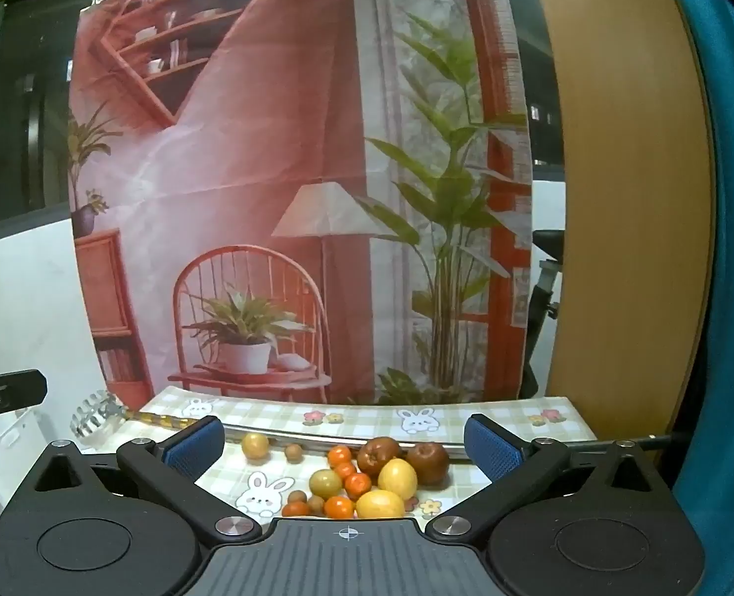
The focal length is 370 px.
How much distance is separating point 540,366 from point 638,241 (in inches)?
28.58

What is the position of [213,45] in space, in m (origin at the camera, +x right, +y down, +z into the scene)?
(-0.367, -0.647, 0.714)

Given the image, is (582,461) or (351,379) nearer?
(582,461)

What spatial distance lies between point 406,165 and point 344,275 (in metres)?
0.293

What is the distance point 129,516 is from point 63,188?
168.3cm

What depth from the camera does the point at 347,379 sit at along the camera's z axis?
937mm

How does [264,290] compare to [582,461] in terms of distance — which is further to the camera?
[264,290]

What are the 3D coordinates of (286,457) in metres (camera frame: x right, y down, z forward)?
(-0.133, 0.264, 0.565)

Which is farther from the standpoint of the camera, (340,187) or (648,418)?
(340,187)

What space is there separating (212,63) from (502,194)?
771 millimetres

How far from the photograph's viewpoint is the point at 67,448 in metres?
0.065

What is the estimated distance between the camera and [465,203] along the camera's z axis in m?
0.811

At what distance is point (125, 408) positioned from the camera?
66.6cm

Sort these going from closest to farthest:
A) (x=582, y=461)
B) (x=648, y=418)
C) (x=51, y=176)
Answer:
(x=582, y=461) → (x=648, y=418) → (x=51, y=176)

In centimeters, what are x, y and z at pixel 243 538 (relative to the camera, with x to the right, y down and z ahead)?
(-2.0, 4.0, 5.0)

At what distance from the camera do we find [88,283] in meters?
0.871

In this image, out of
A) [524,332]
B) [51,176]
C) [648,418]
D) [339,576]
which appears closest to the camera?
[339,576]

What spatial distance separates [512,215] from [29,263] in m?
1.692

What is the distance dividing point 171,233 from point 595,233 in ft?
3.130

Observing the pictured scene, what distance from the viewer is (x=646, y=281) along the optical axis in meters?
0.515

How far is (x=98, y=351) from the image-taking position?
36.43 inches

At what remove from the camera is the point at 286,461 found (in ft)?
1.821

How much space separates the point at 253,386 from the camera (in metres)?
0.943
